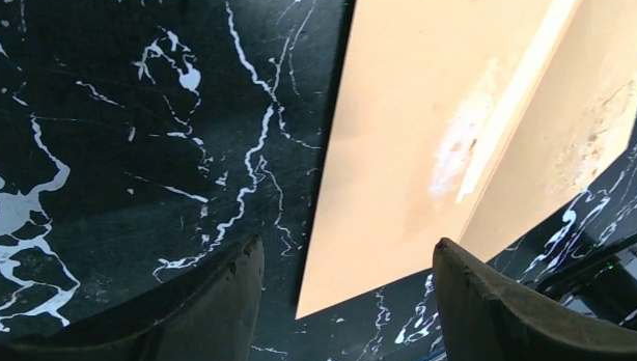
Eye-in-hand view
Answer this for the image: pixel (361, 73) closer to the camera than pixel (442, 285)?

nope

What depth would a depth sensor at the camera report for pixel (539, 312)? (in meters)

approx. 0.079 m

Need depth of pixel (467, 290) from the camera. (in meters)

approx. 0.101 m

